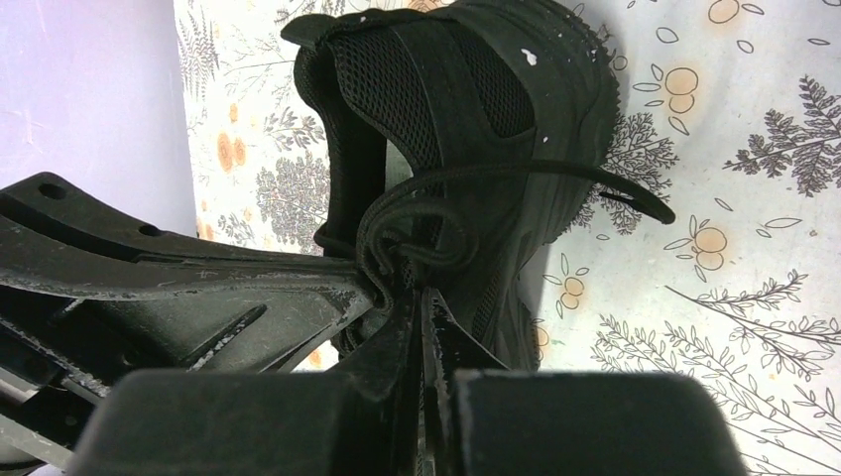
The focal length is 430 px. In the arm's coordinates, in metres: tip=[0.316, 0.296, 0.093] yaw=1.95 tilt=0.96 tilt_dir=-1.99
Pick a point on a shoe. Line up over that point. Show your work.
Shoe: at (474, 81)
Spot straight below the gripper: (550, 248)
Gap right in the image ≈ 0.013 m (measured in the arm's xy plane; from this camera angle, the point appears left of the landing spot)
Gap up in the image ≈ 0.070 m
Image right, in the arm's axes = (cos(yaw), sin(yaw)) = (cos(1.95), sin(1.95)) = (-0.370, 0.929)
Image up, in the arm's axes = (-sin(yaw), cos(yaw)) = (-0.929, -0.370)
Move = gap right · image right + gap up · image up = 0.013 · (-0.370, 0.929) + 0.070 · (-0.929, -0.370) = (-0.070, -0.014) m
Target = tip + move = (0.316, 0.296) + (-0.070, -0.014) = (0.246, 0.282) m
Length of the move = √((-0.070)² + (-0.014)²) = 0.071 m
Lined up before moving (within 0.02 m)? 0.071 ≥ 0.02, so no
